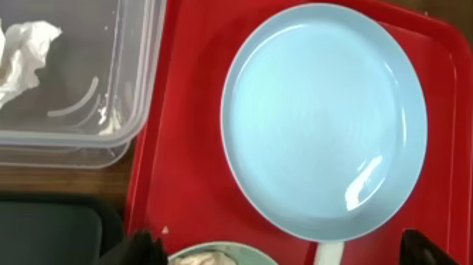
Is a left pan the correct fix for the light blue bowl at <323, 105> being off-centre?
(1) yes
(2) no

2

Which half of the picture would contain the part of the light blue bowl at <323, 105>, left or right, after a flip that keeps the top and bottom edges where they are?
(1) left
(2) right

1

